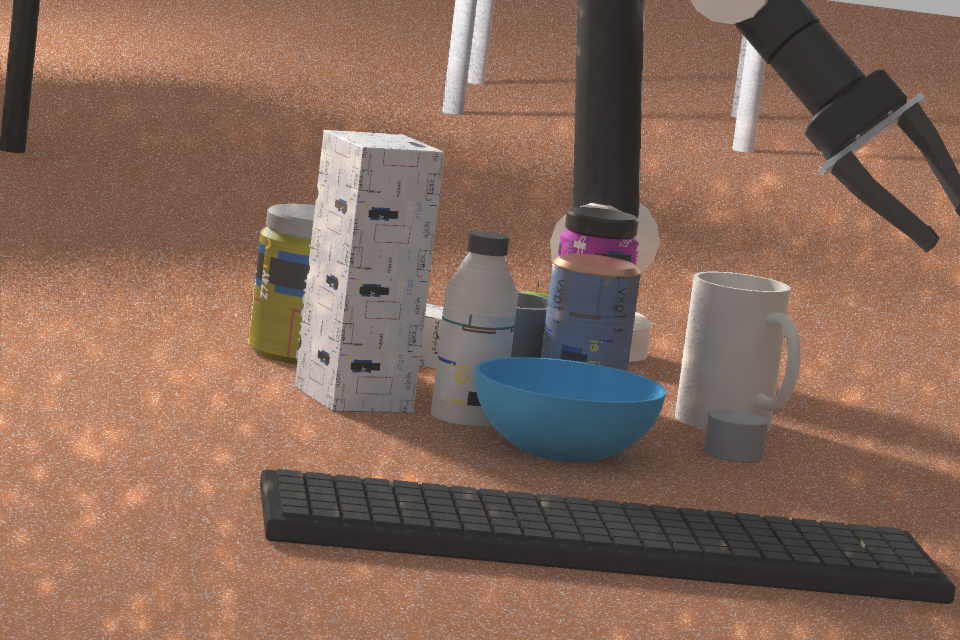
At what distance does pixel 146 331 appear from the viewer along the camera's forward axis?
8.391 ft

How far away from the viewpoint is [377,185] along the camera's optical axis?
232.9 cm

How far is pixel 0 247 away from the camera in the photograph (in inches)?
111.89

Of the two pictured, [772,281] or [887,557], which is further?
[772,281]

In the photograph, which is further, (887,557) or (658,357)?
(658,357)

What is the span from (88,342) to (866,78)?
2.156ft

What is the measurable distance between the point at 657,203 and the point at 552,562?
1.643m

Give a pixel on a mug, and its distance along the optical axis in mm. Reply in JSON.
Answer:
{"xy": [736, 348], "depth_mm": 2436}

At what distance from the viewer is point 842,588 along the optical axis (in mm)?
2014

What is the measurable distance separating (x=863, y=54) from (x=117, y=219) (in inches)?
114.40

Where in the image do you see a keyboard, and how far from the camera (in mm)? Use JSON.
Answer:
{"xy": [598, 536], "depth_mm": 2016}

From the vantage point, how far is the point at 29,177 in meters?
3.245

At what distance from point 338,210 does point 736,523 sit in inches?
16.98

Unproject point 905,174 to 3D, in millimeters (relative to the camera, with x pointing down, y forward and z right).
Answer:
(-187, 4132, 546)

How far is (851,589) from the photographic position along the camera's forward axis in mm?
2015

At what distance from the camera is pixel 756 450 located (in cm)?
235.7

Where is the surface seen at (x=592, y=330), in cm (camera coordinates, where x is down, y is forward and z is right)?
(0.8, 238.3, 8.3)

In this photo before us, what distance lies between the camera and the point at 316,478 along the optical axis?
2.076 metres

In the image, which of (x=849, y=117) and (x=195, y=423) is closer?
(x=195, y=423)
